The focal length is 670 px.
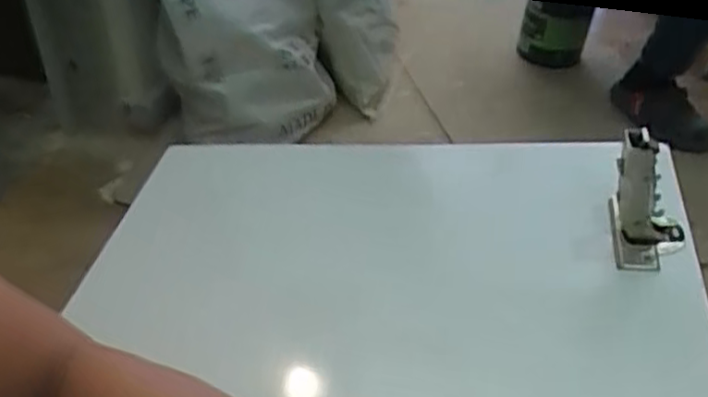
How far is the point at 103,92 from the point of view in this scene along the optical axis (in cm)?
138.2

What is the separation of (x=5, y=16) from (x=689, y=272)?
4.458ft

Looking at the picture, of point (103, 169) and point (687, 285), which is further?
point (103, 169)

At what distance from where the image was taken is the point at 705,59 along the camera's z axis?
177.9cm

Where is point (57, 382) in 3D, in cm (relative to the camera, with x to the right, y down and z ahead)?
(-11.8, 7.4, 26.6)

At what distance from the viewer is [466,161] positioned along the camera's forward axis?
0.54m

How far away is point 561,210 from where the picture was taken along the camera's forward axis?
60.4 cm

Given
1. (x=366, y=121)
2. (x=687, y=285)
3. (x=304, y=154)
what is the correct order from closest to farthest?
1. (x=687, y=285)
2. (x=304, y=154)
3. (x=366, y=121)

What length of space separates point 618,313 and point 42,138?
4.368 feet

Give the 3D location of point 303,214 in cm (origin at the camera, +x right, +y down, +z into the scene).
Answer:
(-4.0, 1.3, 52.7)

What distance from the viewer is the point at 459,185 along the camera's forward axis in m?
0.59

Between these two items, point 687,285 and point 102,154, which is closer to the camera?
point 687,285

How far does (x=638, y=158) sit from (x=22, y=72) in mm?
1364

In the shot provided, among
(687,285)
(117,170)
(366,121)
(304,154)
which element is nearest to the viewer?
(687,285)

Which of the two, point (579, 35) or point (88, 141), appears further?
point (579, 35)

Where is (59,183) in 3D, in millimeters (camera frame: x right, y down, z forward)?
(-613, -32, 1389)

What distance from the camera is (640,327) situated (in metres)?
0.41

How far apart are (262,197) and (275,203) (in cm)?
1.2

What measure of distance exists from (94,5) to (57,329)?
111.7 cm

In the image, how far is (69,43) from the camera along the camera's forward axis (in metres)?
1.34

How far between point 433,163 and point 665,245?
19.9cm

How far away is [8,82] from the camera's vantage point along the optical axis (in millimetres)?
1417

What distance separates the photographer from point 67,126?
4.746 feet
